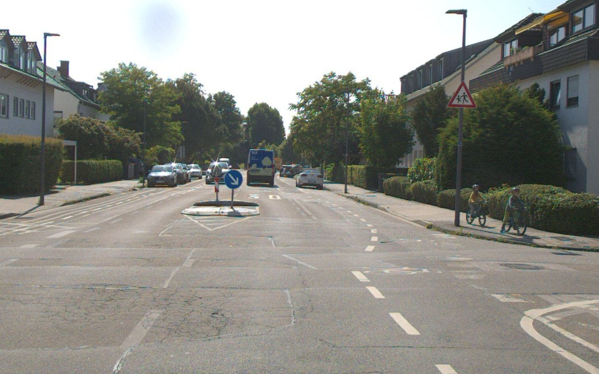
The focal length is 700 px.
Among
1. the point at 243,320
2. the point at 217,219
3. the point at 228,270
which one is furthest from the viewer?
the point at 217,219

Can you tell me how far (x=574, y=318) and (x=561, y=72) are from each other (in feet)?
80.1

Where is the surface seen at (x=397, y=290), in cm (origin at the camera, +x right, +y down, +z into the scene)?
(121, 122, 871)

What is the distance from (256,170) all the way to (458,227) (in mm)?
33446

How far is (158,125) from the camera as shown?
2666 inches

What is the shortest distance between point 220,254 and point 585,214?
392 inches

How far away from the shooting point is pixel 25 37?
47.7m

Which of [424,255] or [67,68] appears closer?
[424,255]

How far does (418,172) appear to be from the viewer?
116ft

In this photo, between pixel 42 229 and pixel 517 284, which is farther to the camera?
pixel 42 229

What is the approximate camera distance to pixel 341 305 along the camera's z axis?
7.76 m

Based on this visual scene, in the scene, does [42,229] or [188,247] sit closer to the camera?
[188,247]

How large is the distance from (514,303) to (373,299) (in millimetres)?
1605

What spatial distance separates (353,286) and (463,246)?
5.88 meters

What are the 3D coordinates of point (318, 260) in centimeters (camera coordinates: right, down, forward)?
(31, 115, 1148)

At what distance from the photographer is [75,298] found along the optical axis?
26.1 feet

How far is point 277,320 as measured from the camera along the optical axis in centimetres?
714

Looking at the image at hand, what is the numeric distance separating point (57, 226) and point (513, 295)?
38.9 ft

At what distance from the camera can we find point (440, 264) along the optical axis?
1125 cm

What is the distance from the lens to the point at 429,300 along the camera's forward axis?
820cm

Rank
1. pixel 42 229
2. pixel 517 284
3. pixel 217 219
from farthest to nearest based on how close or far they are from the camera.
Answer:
pixel 217 219 → pixel 42 229 → pixel 517 284

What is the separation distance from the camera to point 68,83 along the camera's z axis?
65.4m

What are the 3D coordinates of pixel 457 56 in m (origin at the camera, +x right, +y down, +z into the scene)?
(11.54, -9.07, 50.87)
